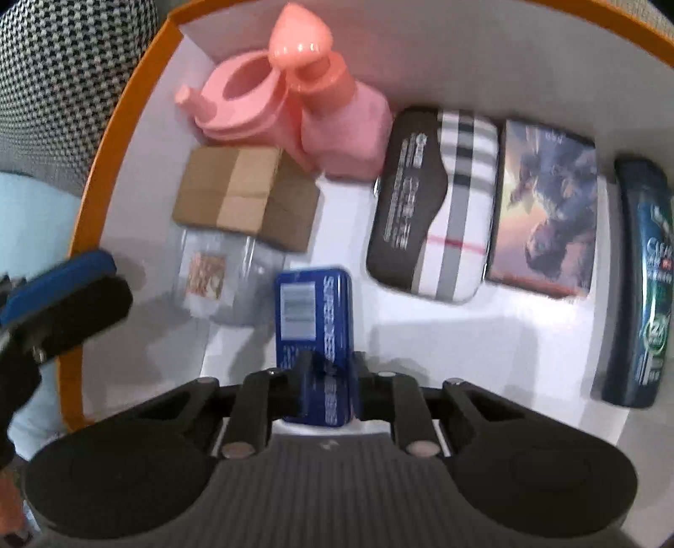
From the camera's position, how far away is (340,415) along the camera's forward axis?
14.5 cm

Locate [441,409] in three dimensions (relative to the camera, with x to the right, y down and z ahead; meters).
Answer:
(0.030, 0.036, 0.083)

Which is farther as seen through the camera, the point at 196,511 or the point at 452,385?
the point at 452,385

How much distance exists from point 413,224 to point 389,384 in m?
0.08

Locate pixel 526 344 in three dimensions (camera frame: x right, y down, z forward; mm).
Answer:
(94, 29, 133)

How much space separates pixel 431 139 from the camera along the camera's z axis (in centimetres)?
14.5

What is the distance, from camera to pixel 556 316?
0.13m

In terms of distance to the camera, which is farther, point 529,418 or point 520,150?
point 520,150

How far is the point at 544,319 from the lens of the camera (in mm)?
132

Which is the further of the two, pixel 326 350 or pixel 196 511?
pixel 326 350

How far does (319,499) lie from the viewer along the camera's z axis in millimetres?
42

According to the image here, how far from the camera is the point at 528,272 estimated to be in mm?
125

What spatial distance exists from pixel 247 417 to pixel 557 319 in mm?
148

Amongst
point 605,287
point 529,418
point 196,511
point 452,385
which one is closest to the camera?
point 196,511

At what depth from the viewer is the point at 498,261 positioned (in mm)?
129

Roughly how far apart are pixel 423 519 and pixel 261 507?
0.03 meters

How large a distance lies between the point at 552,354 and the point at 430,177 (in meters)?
0.11

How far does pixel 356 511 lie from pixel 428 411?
0.124ft

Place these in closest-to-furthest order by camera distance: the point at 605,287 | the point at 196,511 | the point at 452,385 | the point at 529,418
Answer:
the point at 196,511
the point at 529,418
the point at 452,385
the point at 605,287

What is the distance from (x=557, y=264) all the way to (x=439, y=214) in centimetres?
6.4

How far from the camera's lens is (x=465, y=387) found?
0.08 metres

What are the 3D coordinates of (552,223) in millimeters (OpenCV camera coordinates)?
(103, -30, 123)

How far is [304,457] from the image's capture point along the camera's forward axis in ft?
0.17
